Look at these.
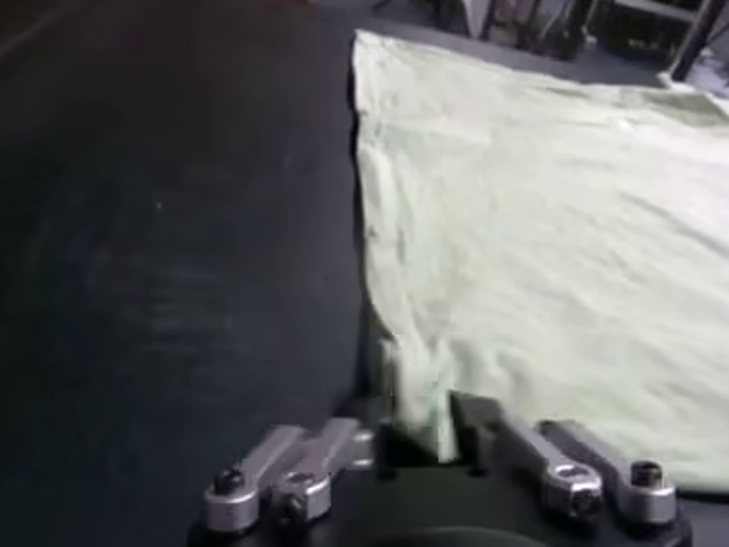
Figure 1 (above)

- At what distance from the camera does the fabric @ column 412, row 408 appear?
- approx. 25.4 centimetres
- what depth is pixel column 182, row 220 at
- approx. 30.3 centimetres
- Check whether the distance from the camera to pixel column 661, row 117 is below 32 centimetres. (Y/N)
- N
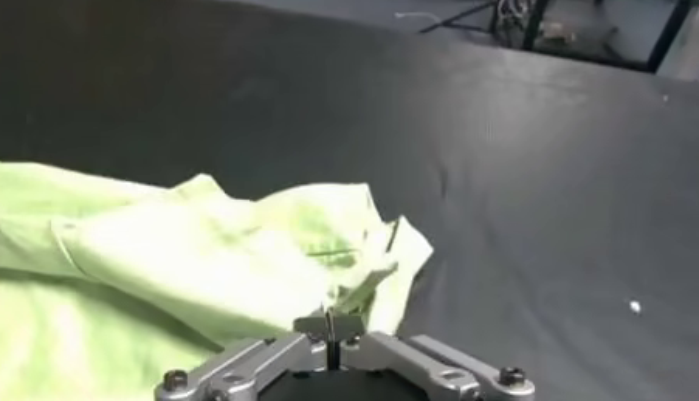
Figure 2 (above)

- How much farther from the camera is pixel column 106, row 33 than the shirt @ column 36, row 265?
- approx. 25.1 centimetres
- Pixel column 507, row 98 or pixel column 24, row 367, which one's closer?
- pixel column 24, row 367
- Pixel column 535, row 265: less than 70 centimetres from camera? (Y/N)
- Y
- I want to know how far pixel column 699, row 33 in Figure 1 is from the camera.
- approx. 218.6 centimetres
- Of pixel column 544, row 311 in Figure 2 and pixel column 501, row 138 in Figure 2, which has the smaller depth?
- pixel column 544, row 311 in Figure 2
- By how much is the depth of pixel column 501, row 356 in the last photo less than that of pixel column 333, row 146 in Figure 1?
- 12.0 centimetres
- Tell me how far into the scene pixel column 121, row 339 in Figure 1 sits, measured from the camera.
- approx. 24.1 centimetres
